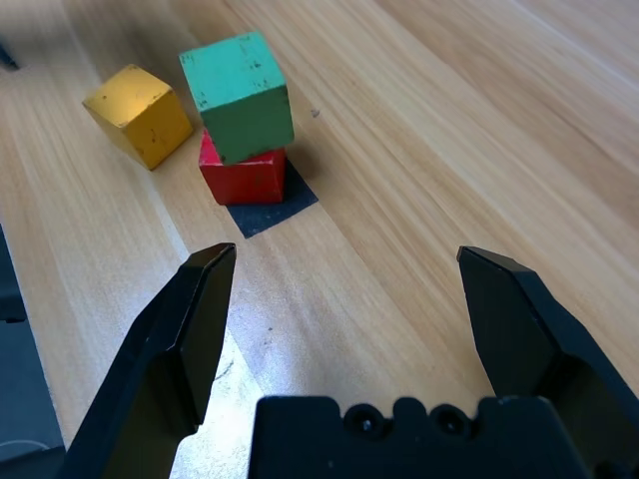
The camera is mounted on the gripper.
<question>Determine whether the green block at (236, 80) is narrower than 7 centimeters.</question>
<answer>yes</answer>
